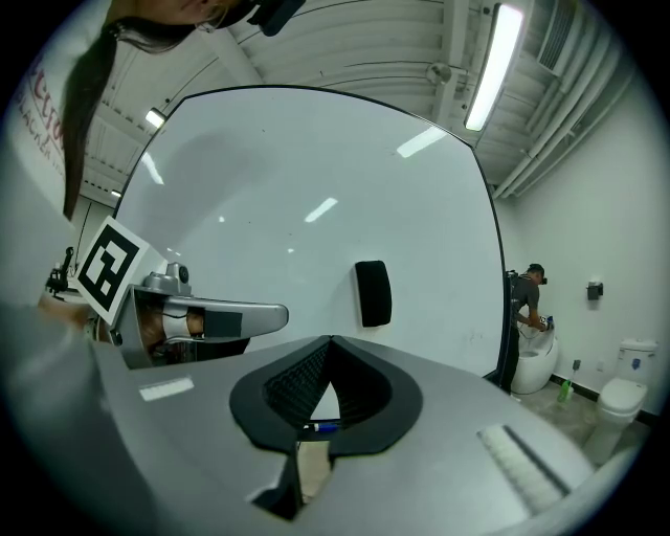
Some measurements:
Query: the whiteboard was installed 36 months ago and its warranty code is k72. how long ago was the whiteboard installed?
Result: the whiteboard was installed 36 months ago.
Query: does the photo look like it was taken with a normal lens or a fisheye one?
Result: it looks like a fisheye lens, since the view is strongly curved with dark corners.
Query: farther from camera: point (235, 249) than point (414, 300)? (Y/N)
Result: N
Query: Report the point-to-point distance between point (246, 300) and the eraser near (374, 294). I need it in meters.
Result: 0.219 m
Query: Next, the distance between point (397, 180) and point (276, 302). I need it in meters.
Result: 0.364 m
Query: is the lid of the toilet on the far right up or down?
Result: the toilet lid is down.
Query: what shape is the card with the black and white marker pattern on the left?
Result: square
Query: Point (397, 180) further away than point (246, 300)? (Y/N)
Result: Y
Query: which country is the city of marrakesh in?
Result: morocco
